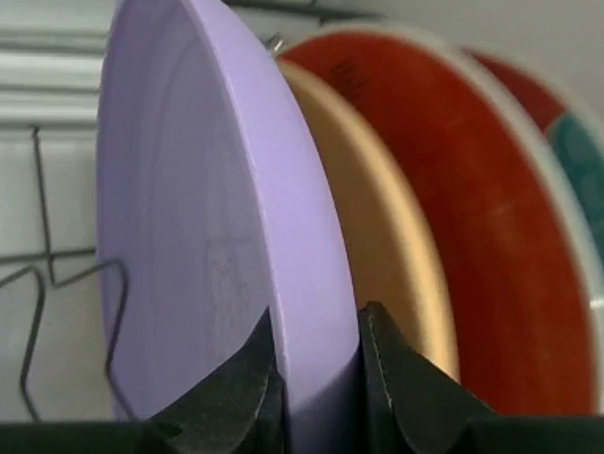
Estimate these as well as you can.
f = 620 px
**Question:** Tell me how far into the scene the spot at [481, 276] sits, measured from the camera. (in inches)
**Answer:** 7.1 inches

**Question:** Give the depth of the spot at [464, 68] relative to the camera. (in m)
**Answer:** 0.174 metres

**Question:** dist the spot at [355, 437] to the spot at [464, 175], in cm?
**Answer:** 10.3 centimetres

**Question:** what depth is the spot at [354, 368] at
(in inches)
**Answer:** 4.0 inches

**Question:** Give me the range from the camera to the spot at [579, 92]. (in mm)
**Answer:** 306 millimetres

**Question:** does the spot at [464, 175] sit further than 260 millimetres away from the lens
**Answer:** No

